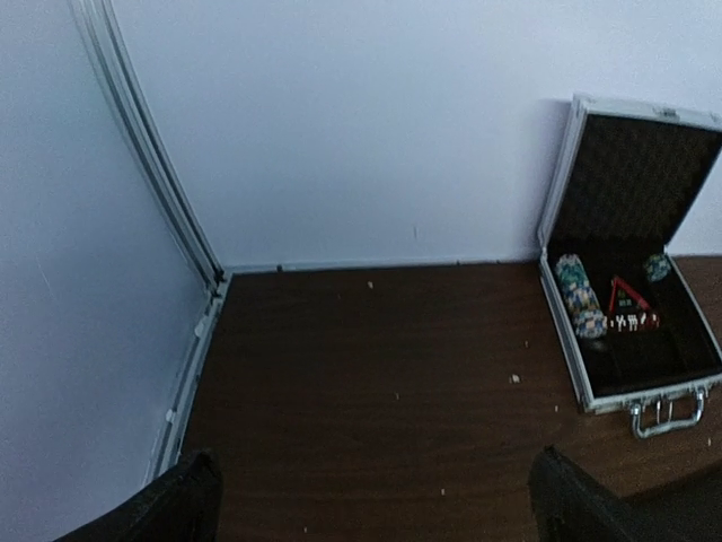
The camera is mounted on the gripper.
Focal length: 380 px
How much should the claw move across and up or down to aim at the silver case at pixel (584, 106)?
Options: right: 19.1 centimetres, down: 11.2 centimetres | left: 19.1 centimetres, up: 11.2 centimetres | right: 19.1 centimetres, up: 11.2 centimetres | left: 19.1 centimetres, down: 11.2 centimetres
right: 19.1 centimetres, up: 11.2 centimetres

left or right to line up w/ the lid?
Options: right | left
right

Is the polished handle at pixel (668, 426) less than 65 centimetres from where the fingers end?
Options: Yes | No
Yes

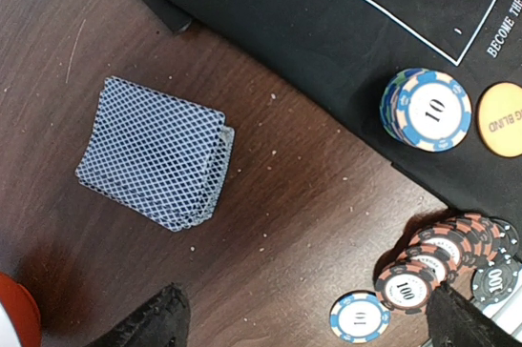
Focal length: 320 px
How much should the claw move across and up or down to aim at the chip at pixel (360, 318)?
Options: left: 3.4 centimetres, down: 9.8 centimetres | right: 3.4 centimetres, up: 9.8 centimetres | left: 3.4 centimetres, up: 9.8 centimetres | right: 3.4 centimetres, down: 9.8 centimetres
right: 3.4 centimetres, down: 9.8 centimetres

